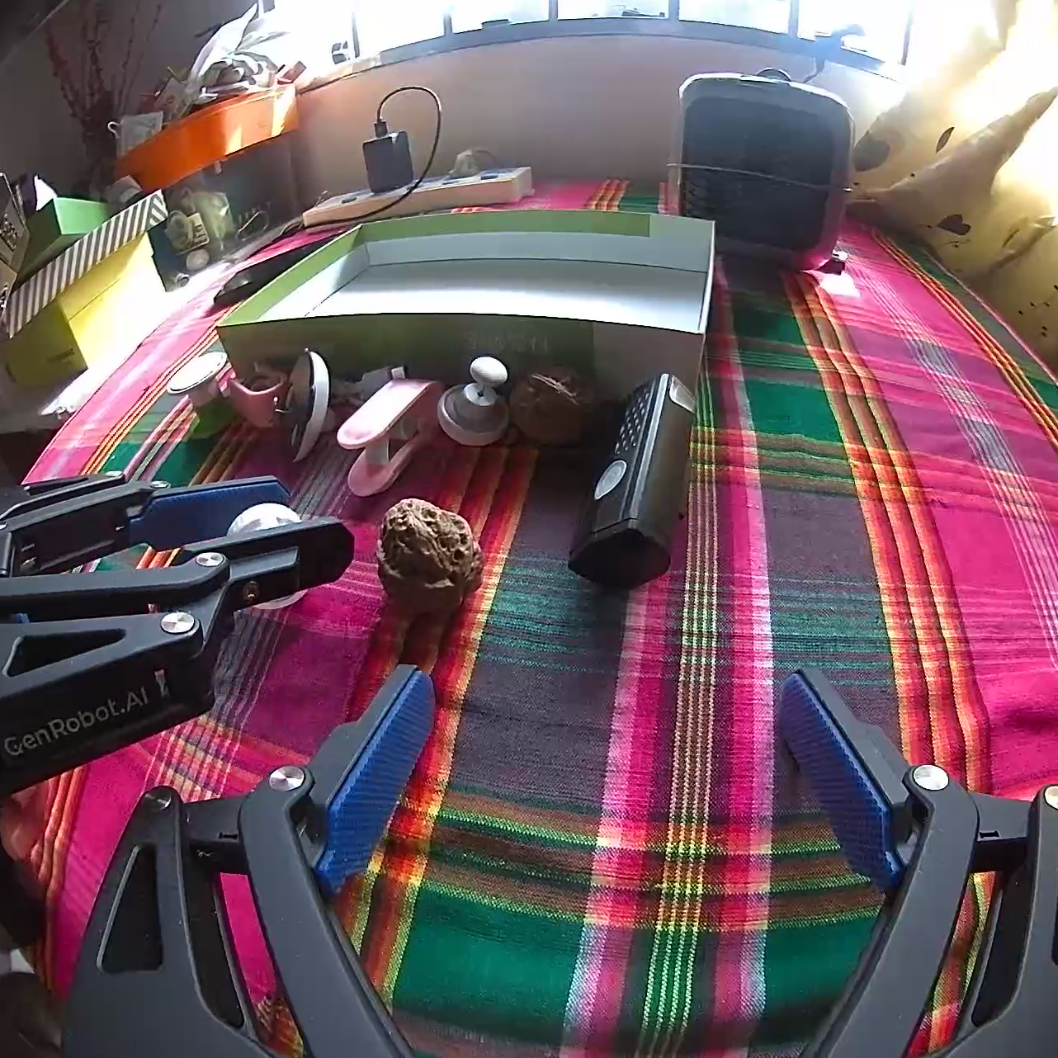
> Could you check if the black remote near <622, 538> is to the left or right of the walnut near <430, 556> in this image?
right
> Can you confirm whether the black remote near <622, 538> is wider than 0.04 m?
no
